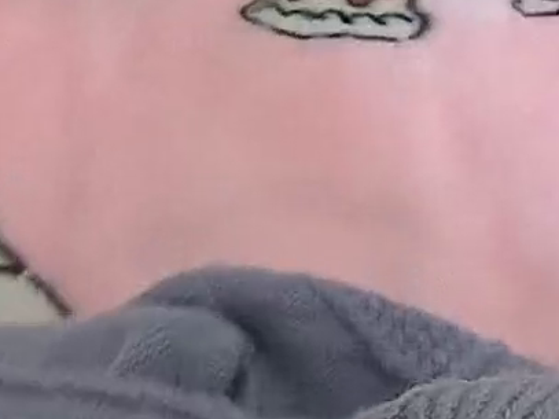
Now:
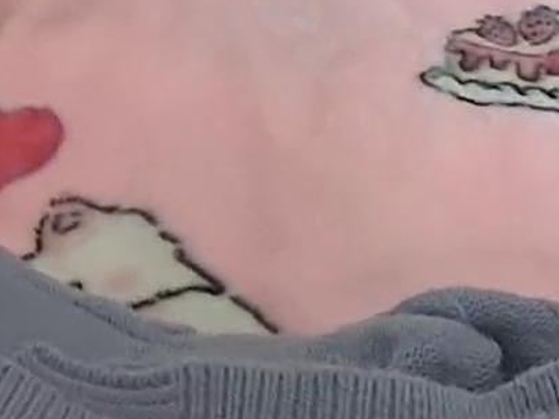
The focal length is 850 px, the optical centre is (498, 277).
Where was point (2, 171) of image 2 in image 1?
out of view
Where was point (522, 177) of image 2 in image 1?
[333, 119]
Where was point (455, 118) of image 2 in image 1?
[272, 55]
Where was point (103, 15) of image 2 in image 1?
out of view
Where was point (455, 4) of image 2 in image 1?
out of view
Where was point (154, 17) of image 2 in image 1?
out of view
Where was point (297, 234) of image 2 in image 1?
[97, 200]
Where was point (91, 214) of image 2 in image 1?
out of view
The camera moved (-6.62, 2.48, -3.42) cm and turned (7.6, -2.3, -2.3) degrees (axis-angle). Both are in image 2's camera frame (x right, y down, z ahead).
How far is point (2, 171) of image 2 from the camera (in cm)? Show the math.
In image 1: out of view, so can't triangulate
Depth: about 39.6 cm
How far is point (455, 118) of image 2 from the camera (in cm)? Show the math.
In image 1: (272, 55)
Lens distortion: too large to triangulate
Depth: about 43.4 cm
